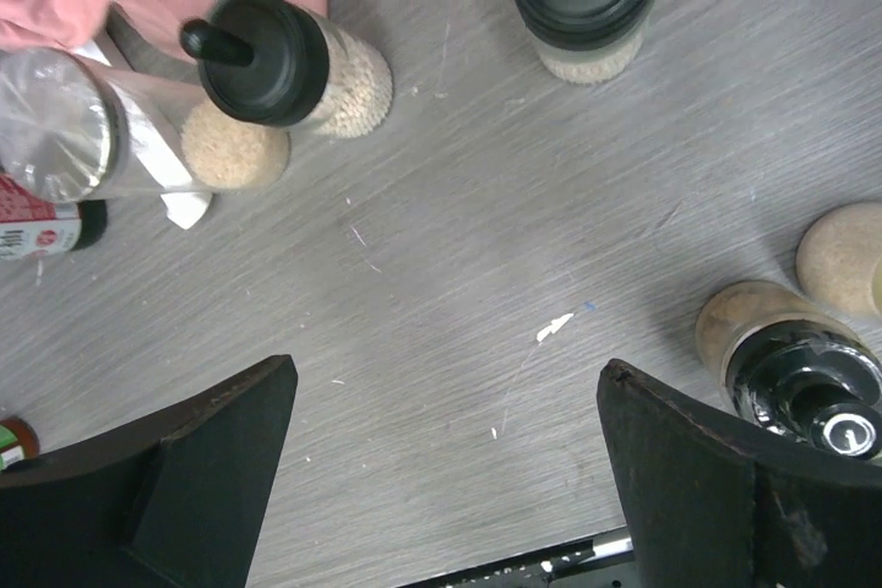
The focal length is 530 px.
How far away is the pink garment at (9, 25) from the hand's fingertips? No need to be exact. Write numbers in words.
Thirty-six centimetres.
